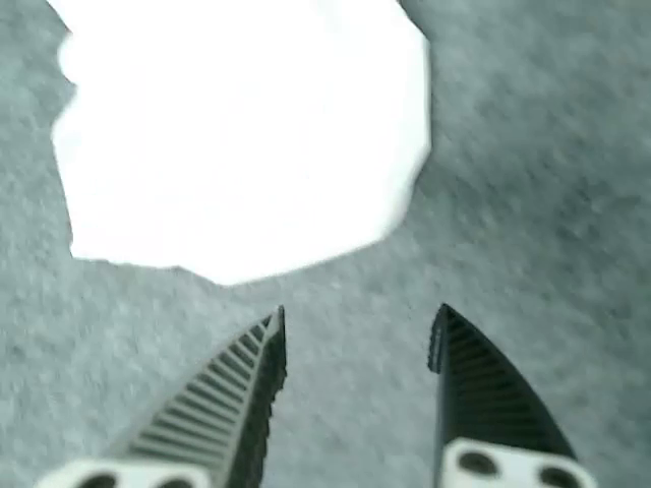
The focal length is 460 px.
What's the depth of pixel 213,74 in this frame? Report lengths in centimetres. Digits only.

21.4

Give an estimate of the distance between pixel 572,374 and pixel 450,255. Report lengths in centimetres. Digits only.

8.3

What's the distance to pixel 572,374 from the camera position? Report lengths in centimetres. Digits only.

22.3

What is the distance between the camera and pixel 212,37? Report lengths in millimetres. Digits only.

212

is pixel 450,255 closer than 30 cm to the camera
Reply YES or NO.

YES

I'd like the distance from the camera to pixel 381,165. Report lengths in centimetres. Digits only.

20.2

